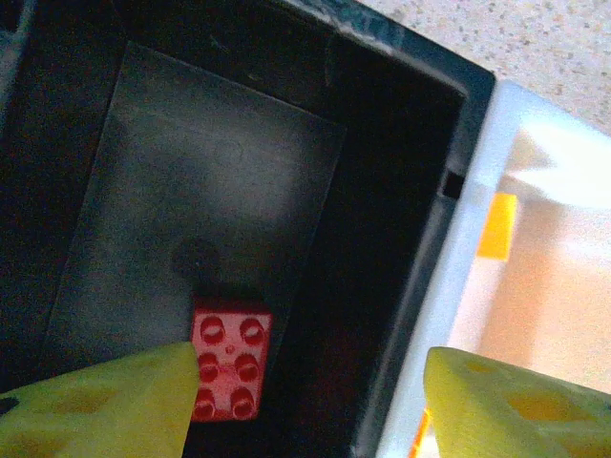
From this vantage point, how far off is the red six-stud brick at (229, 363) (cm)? about 15 cm
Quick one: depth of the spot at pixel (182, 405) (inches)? about 3 in
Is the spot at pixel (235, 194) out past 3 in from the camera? yes
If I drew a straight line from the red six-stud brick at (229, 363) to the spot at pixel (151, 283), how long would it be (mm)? about 47 mm
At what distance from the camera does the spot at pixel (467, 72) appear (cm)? about 10 cm
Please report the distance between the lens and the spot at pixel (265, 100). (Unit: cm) about 16 cm
